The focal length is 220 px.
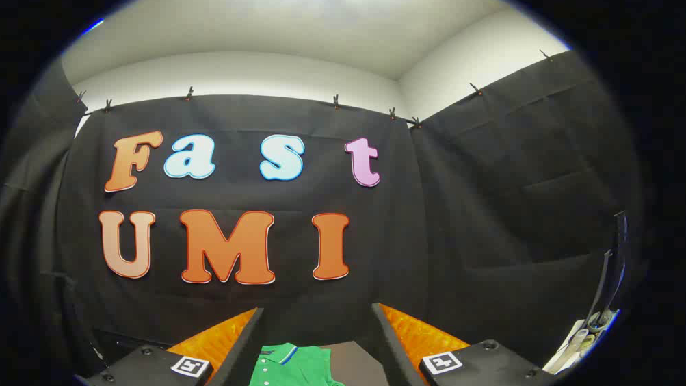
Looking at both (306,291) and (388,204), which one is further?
(388,204)

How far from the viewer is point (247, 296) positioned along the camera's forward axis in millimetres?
598

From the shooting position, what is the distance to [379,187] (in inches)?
42.58

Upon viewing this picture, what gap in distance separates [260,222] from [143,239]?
44.3cm

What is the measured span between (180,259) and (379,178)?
3.145 feet

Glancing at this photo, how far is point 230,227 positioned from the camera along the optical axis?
2.211ft

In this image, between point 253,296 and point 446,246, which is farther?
point 446,246

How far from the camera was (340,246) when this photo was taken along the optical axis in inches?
33.43

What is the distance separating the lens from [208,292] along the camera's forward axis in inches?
21.25

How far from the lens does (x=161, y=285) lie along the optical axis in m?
0.47

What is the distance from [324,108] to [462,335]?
1528 mm

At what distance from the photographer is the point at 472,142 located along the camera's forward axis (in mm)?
1007

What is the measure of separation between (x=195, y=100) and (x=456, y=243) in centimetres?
149.9

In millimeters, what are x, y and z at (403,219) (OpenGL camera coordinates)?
(315, -149, -1097)

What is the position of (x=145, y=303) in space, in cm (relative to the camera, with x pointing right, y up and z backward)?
(-66.4, -41.4, -41.1)

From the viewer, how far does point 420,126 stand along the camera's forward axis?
4.524 feet

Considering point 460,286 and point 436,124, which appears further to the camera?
point 436,124

